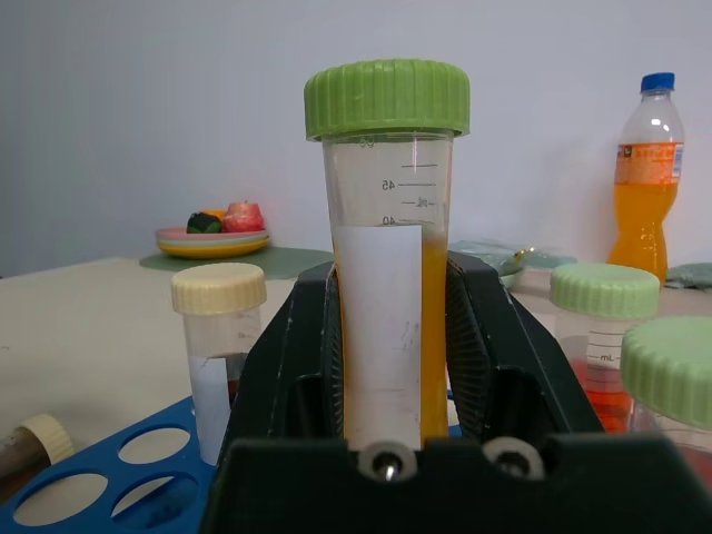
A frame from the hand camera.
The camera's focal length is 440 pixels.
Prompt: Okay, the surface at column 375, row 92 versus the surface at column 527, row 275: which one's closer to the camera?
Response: the surface at column 375, row 92

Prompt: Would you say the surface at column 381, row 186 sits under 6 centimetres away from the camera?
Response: no

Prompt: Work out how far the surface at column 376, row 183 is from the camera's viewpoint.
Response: 8.0 centimetres

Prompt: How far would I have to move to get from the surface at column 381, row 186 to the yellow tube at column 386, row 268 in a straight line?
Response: 1.6 centimetres

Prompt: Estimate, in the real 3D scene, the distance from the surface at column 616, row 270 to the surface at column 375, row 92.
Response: 13.5 centimetres

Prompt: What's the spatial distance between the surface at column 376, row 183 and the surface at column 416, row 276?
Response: 2.0 centimetres

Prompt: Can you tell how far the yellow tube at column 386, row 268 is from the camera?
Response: 8.4 centimetres

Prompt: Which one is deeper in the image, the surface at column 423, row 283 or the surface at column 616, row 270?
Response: the surface at column 616, row 270

